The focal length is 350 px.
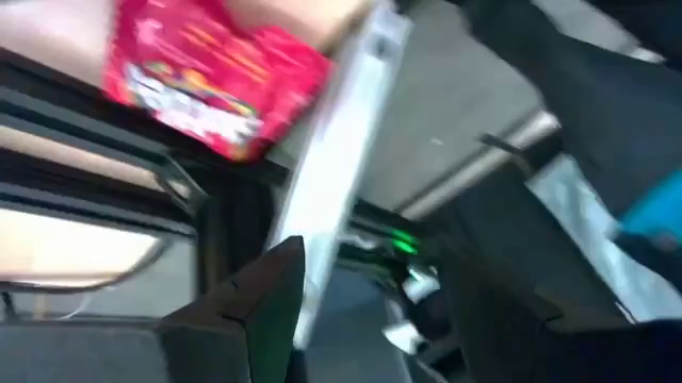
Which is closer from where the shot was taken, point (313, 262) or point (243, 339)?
point (243, 339)

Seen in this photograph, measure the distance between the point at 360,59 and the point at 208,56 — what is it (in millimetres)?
64

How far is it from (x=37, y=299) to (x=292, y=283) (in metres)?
0.294

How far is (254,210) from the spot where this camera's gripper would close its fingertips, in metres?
0.077

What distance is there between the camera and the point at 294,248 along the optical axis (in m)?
0.093

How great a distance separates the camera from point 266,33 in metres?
0.144

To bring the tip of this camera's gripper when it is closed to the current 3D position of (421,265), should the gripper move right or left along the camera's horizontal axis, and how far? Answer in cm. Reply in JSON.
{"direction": "right", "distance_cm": 7.0}

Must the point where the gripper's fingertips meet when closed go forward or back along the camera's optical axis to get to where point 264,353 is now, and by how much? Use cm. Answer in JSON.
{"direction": "back", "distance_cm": 4.4}

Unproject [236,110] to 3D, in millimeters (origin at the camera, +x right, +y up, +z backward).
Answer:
(-50, 40, -162)

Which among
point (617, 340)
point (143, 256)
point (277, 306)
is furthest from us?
point (143, 256)

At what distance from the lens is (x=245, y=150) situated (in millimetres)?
178

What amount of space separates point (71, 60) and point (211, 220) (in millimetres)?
85

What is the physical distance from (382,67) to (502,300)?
119 mm

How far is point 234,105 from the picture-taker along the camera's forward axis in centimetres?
16.0

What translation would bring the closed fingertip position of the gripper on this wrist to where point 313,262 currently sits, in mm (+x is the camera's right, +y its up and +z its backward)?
(-23, -11, -41)

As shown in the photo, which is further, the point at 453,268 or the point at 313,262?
the point at 313,262

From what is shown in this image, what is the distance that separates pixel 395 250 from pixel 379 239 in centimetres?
3.7

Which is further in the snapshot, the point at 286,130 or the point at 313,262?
the point at 286,130

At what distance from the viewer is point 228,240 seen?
154mm

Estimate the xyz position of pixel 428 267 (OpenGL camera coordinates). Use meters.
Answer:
(0.086, -0.074, -0.348)

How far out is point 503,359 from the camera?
0.232 ft

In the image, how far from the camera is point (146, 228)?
0.742 ft

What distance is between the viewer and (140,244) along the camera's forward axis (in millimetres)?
244

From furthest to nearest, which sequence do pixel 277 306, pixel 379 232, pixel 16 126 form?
pixel 379 232, pixel 16 126, pixel 277 306

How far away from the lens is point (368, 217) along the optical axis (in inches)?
11.01

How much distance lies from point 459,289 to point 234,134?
129mm

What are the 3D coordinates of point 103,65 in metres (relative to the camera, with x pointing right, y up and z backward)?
(-0.098, 0.053, -0.140)
